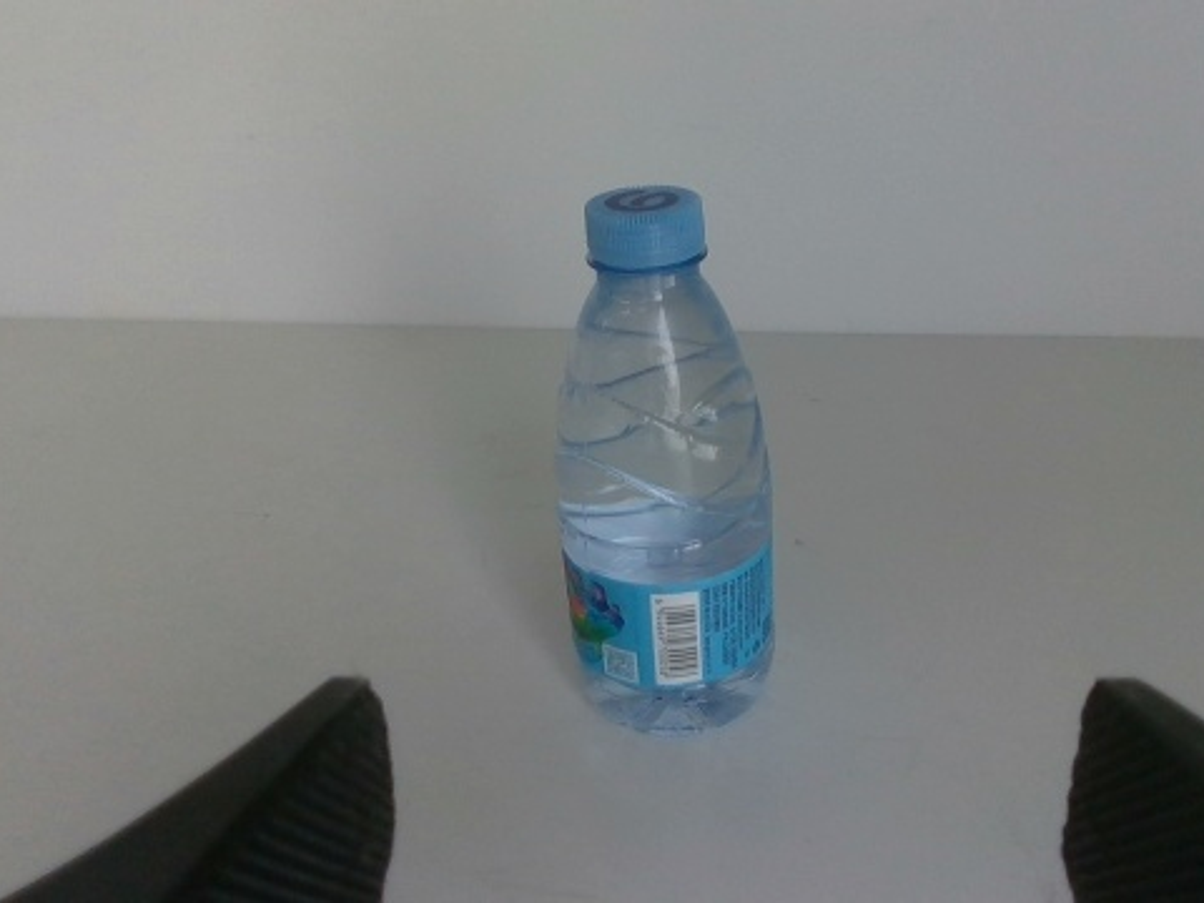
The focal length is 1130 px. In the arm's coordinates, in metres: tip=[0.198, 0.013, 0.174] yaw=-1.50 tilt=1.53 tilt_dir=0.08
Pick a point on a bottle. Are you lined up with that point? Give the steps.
Bottle: pixel (660, 425)
Going straight down, the gripper lands: below the picture
Offset right in the picture ≈ -0.013 m
Offset up in the picture ≈ 0.195 m
Picture right, in the arm's axes = (cos(yaw), sin(yaw)) = (cos(-1.50), sin(-1.50)) = (0.071, -0.997)
Picture up, in the arm's axes = (-sin(yaw), cos(yaw)) = (0.997, 0.071)
Move = offset right * picture right + offset up * picture up = -0.013 * (0.071, -0.997) + 0.195 * (0.997, 0.071) = (0.193, 0.027) m
Target = tip + move = (0.198, 0.013) + (0.193, 0.027) = (0.391, 0.040) m
Distance to move = sqrt(0.193^2 + 0.027^2) = 0.195 m
Lined up (within 0.02 m)? 0.195 >= 0.02, so no
